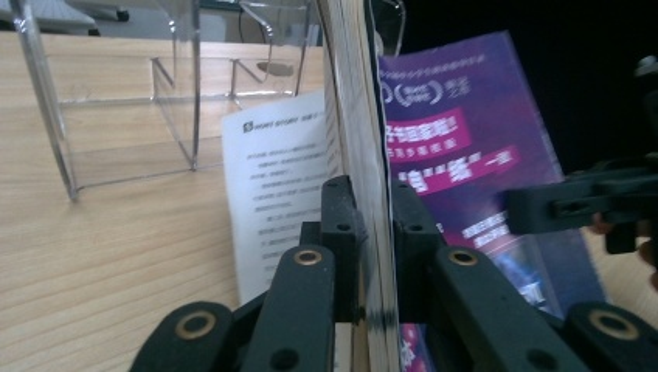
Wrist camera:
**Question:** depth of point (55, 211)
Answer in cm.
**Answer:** The camera is 20.9 cm from point (55, 211).

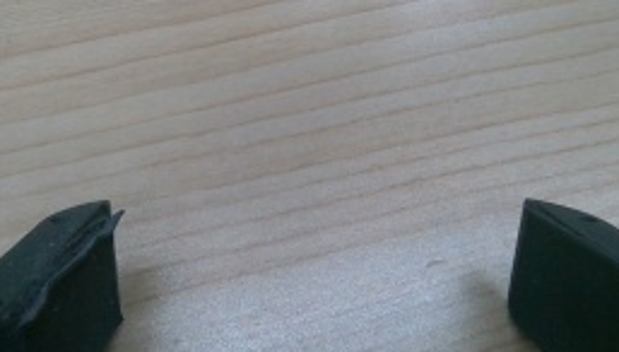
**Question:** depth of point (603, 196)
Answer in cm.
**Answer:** The camera is 12.5 cm from point (603, 196).

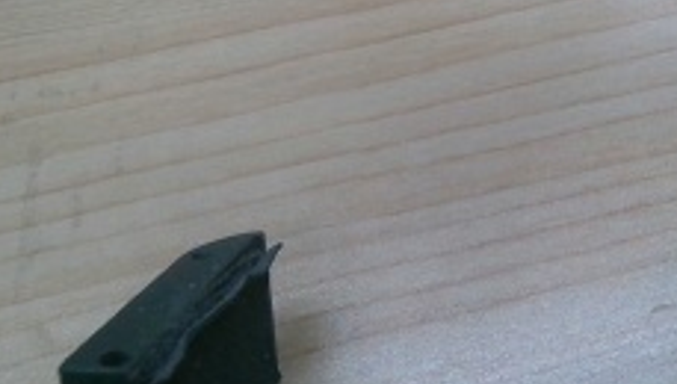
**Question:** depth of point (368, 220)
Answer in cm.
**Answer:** The camera is 12.0 cm from point (368, 220).

